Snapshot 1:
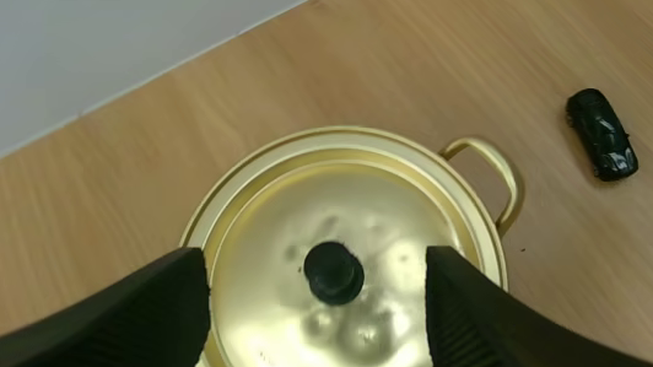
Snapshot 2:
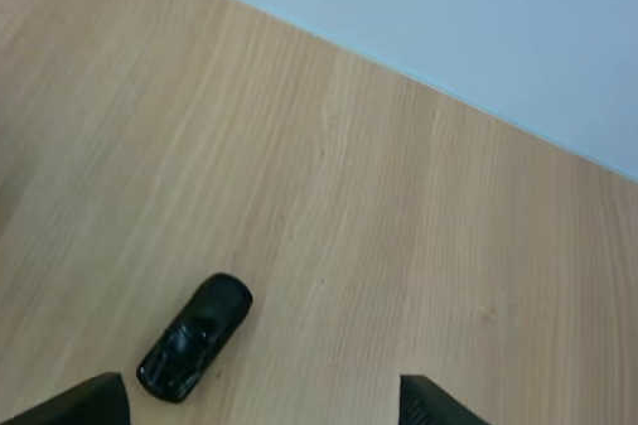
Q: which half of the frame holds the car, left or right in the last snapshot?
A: Left
